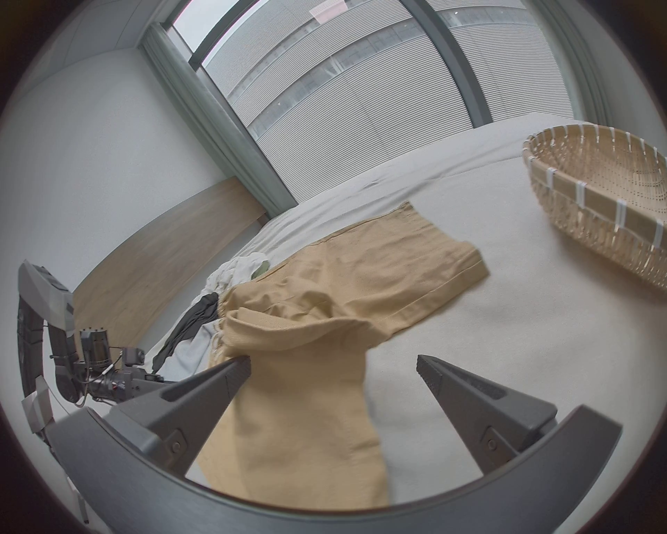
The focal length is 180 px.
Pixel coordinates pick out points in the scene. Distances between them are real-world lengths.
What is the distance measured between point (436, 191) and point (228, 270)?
598mm

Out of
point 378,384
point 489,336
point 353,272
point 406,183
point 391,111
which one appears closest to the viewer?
point 489,336

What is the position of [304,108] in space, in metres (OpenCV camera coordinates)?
(-0.185, -1.009, 0.900)

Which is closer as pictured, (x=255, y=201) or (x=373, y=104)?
(x=373, y=104)

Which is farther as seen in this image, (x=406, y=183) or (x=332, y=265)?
(x=406, y=183)

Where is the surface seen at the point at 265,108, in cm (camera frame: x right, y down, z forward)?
(-46.3, -109.5, 93.9)

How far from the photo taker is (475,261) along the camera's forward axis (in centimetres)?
13.3

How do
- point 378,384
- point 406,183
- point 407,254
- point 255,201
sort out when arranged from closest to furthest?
point 378,384 → point 407,254 → point 406,183 → point 255,201

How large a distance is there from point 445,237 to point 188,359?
0.538m

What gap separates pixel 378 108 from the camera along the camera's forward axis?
0.810 metres

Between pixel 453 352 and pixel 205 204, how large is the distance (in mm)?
1334

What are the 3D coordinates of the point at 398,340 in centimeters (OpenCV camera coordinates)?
(5.7, 6.2, 14.5)

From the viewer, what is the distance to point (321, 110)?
2.919ft

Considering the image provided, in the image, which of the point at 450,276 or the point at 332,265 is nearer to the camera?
the point at 450,276

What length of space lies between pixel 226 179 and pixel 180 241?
23.83 inches

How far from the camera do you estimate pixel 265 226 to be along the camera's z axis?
1238mm

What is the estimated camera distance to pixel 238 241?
1163mm

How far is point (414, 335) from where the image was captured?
5.49 inches

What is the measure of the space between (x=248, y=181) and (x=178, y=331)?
3.807ft

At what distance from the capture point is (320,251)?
373 mm

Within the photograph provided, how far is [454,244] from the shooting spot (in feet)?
0.554

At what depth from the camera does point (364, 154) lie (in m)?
1.000

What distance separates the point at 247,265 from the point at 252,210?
3.046 ft
